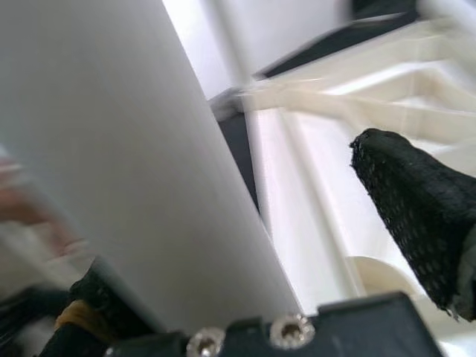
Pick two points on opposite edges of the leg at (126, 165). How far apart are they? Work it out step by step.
True size ≈ 3.9 cm
Opposite edges: (50, 201), (216, 125)
Apparent size = sqrt((216 - 50)^2 + (201 - 125)^2) = 183 px
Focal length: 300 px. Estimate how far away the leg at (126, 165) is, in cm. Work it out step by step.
Depth = focal length * true size / apparent size = 300 * 3.9 / 183 = 6.4 cm
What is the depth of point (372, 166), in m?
0.086
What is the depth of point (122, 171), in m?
0.061
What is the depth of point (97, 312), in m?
0.072
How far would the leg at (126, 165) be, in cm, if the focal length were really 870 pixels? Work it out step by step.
Depth = focal length * true size / apparent size = 870 * 3.9 / 183 = 18.5 cm
